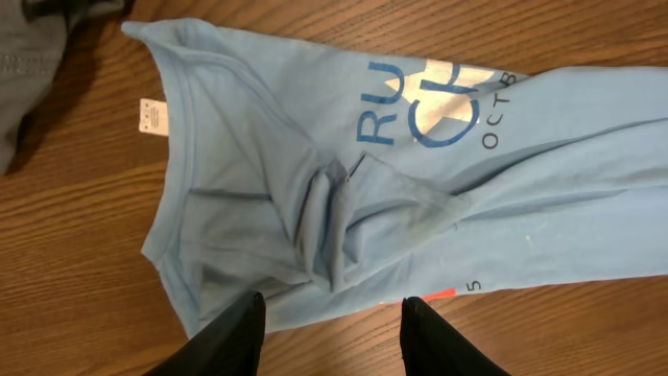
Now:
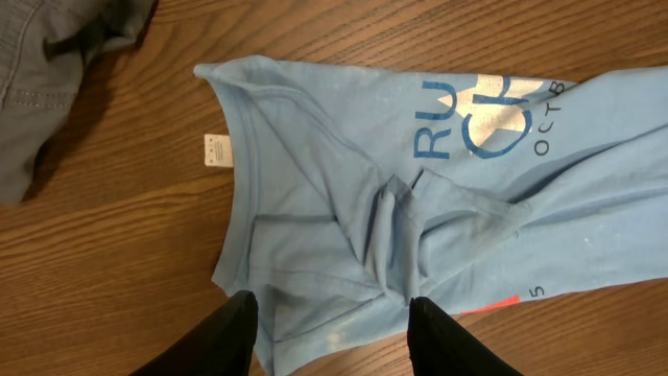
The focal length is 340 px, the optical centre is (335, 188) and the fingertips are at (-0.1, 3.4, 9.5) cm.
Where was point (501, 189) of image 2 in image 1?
[444, 180]
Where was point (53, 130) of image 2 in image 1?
[36, 98]
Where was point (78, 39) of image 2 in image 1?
[61, 1]
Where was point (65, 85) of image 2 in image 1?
[47, 49]
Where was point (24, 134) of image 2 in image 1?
[5, 102]
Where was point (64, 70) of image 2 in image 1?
[46, 33]
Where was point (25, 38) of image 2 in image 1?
out of view
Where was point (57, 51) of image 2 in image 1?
[38, 12]
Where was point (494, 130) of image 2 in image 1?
[440, 118]
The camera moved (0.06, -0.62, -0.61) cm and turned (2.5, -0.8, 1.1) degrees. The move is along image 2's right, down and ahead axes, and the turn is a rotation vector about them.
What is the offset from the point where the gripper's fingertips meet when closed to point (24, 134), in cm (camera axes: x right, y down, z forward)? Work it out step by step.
Same point in image 1: (5, 102)
Lens distortion: small
Without the rotation = (5, 102) rotated by (-2.5, 0.8, -1.1) degrees = (16, 125)
Shift in y = 125 − 134 = -9 px, too small to triangulate
Estimated depth ≈ 21.6 cm
Right of the camera ≈ -20.0 cm
Down from the camera ≈ -3.5 cm
From the fingertips = (right, down, depth) − fingertips = (-20.0, -3.5, 21.6) − (-0.1, 3.4, 9.5) = (-19.9, -6.9, 12.1) cm
Between the fingers? no
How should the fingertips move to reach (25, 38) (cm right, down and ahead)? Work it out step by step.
Same point in image 1: out of view, so can't triangulate
Estimated depth ≈ 18.8 cm
Right of the camera ≈ -17.3 cm
Down from the camera ≈ -8.4 cm
From the fingertips = (right, down, depth) − fingertips = (-17.3, -8.4, 18.8) − (-0.1, 3.4, 9.5) = (-17.2, -11.8, 9.3) cm
Between the fingers? no
